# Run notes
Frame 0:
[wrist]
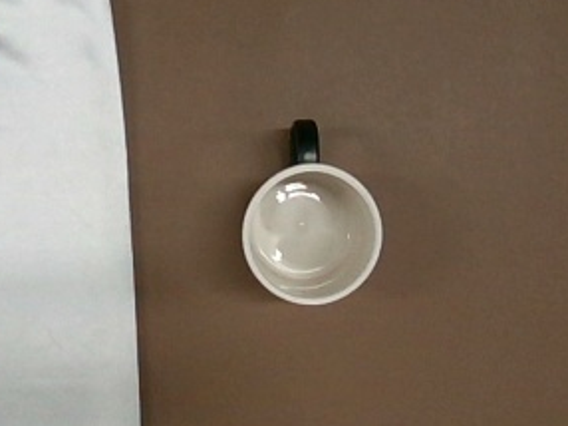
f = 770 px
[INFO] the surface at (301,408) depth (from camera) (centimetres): 61
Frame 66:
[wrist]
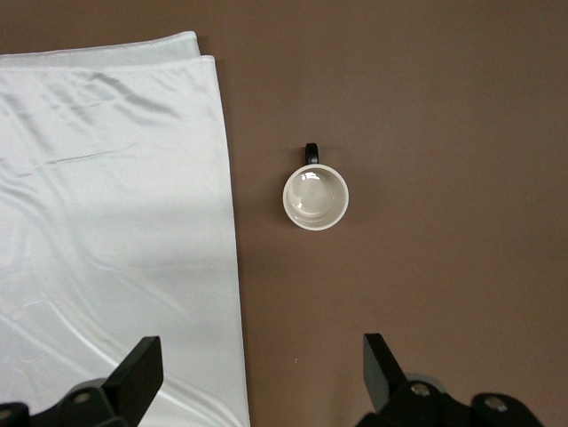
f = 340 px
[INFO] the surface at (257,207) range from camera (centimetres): 58
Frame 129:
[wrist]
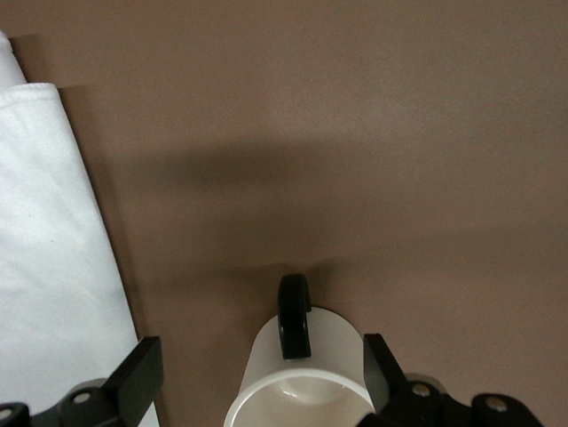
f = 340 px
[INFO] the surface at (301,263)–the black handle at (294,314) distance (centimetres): 7
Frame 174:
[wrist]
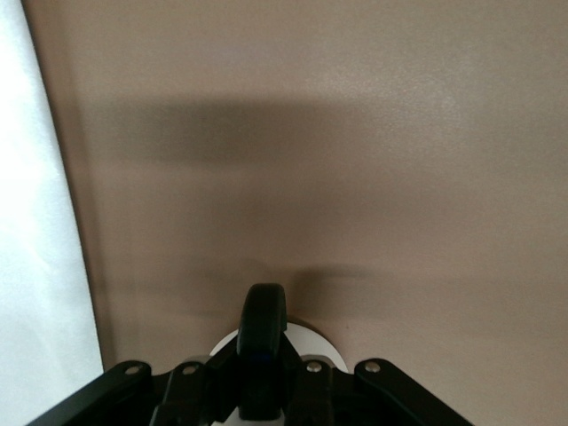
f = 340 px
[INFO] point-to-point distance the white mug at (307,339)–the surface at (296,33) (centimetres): 16
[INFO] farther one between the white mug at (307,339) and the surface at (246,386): white mug at (307,339)
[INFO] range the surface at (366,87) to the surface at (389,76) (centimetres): 1
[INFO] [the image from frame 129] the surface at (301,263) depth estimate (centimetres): 25
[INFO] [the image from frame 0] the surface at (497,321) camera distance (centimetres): 62
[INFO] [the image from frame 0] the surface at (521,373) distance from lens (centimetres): 62
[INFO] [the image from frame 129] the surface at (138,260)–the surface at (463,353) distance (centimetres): 26
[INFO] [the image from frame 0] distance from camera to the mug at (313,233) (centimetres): 60
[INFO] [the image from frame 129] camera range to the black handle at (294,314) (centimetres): 19
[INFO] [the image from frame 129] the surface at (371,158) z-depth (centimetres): 24
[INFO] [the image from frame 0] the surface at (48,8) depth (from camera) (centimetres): 58
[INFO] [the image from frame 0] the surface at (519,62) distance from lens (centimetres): 61
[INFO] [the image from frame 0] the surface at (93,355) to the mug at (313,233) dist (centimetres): 20
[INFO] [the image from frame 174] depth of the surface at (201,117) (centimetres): 17
